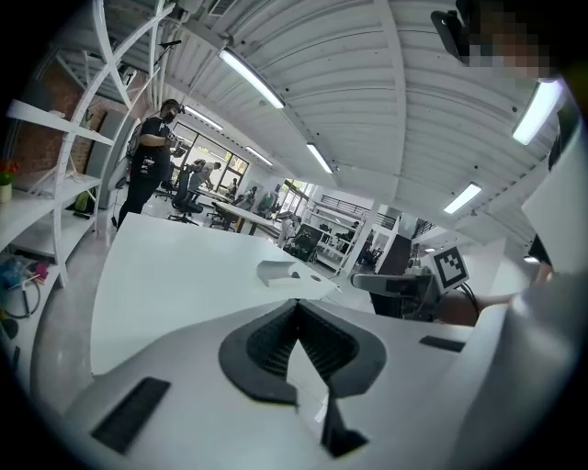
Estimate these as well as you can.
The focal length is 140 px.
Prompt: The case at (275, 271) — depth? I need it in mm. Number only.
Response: 516

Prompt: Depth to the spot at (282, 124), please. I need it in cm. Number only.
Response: 269.9

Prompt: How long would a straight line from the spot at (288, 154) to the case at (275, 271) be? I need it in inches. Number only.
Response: 178.9

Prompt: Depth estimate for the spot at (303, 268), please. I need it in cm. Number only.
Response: 72.7

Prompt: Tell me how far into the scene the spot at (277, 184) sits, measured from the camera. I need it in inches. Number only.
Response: 207.9

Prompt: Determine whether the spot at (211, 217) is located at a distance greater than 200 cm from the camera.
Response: yep

